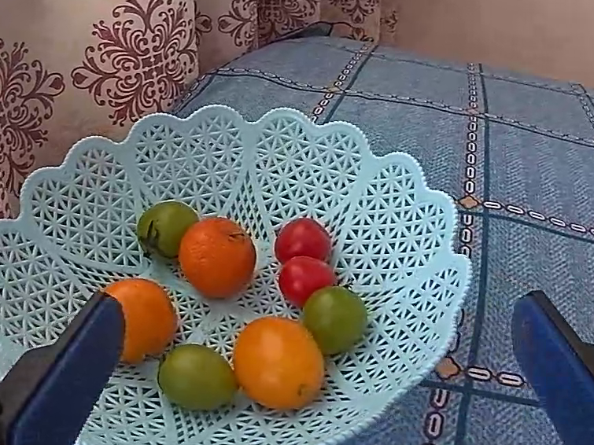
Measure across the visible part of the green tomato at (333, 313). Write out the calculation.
True size ≈ 2.9 cm
Edges: (317, 290), (355, 345)
Size in the image = √((355 - 317)² + (345 - 290)²) = 67 px
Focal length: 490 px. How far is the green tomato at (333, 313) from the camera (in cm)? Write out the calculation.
Distance from the camera = focal length · true size / size in the image = 490 · 2.9 / 67 = 21.2 cm
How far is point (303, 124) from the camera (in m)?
0.287
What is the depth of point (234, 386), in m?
0.179
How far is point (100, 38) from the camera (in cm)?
36.8
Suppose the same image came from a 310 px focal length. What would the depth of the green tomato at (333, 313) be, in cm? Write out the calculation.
Distance from the camera = focal length · true size / size in the image = 310 · 2.9 / 67 = 13.4 cm
